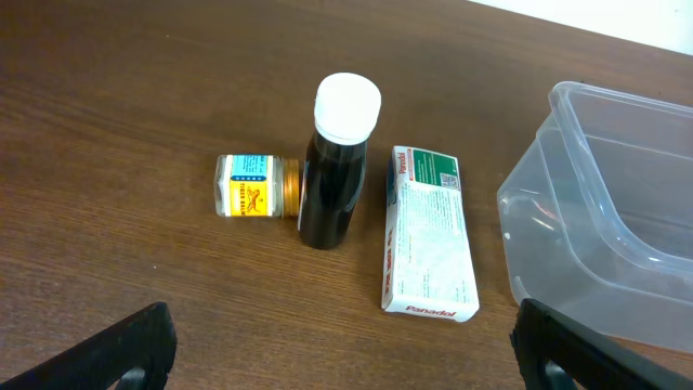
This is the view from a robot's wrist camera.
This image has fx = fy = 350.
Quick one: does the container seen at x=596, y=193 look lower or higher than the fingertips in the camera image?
higher
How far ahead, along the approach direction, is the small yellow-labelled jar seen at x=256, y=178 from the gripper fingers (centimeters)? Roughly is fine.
12cm
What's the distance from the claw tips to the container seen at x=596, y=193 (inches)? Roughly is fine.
6in
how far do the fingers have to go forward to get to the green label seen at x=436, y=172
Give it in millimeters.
167mm
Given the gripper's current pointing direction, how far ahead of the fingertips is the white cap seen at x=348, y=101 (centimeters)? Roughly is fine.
9cm
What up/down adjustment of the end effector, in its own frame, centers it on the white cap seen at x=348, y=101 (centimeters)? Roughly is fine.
up by 4cm
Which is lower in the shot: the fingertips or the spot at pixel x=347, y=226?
the fingertips
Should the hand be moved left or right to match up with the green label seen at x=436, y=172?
right
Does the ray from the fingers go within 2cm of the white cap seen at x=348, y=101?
no
